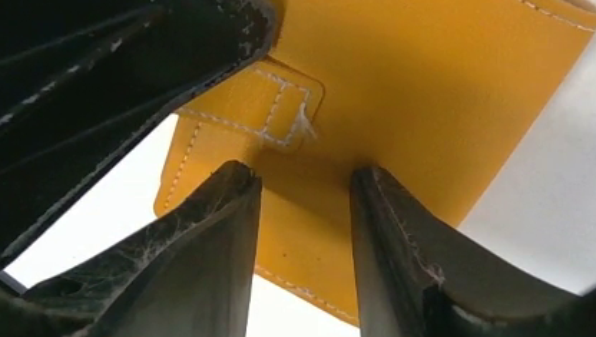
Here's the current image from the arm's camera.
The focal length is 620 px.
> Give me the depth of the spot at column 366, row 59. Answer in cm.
About 13.5 cm from the camera.
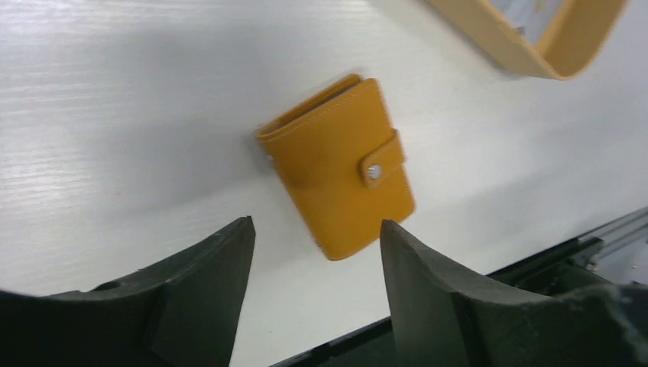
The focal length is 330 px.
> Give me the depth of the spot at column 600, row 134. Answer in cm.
About 37.3 cm from the camera.
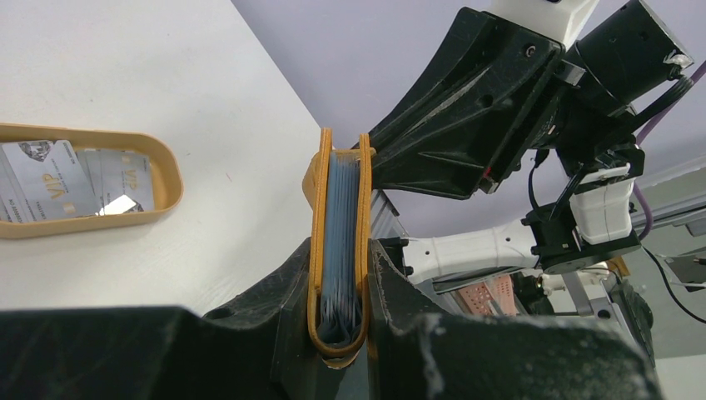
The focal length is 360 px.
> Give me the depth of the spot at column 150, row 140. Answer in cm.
About 43.8 cm from the camera.
